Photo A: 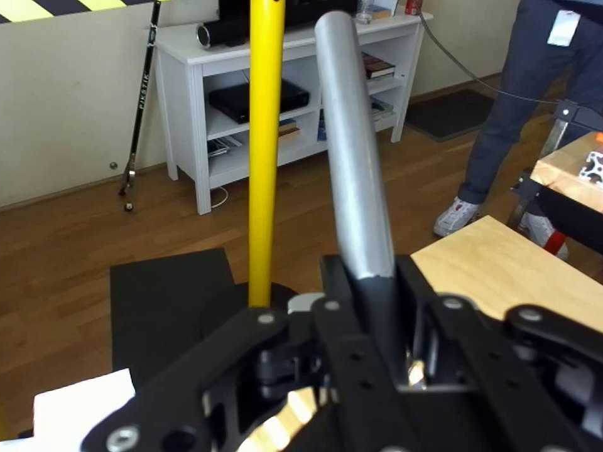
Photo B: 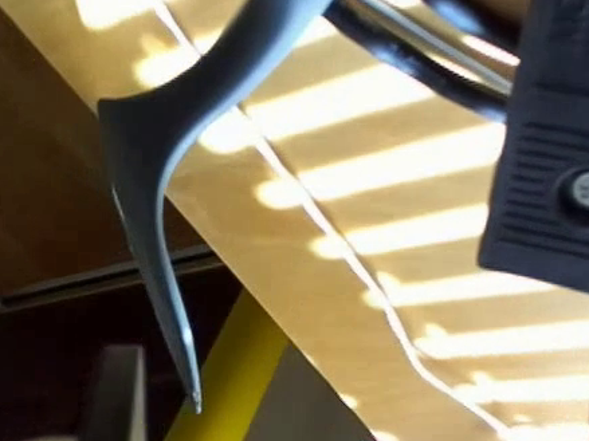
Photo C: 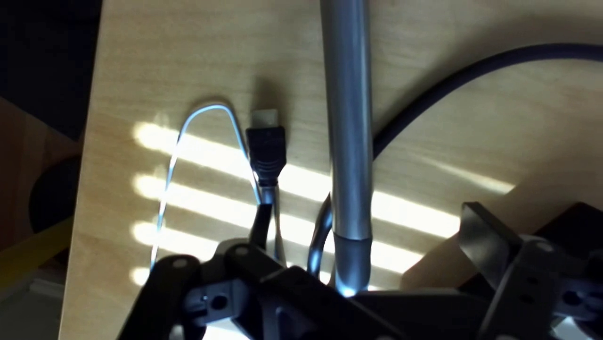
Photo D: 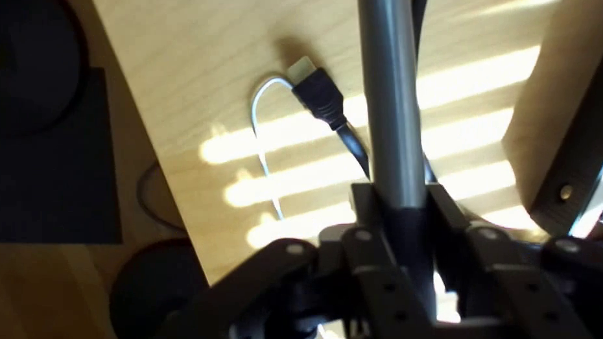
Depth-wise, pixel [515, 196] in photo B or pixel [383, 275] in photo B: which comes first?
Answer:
Pixel [515, 196] in photo B is nearer the lens.
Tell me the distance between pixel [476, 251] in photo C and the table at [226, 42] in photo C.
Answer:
Around 0.15 m, point to point.
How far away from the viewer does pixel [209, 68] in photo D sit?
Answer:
Depth: 0.25 m.
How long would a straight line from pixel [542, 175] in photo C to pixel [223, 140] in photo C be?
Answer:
The distance is about 0.18 m.
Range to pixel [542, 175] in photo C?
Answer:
Roughly 0.19 m from the viewpoint.
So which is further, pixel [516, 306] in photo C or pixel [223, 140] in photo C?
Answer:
pixel [223, 140] in photo C
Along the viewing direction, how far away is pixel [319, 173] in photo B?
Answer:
The camera is 0.32 m from pixel [319, 173] in photo B.
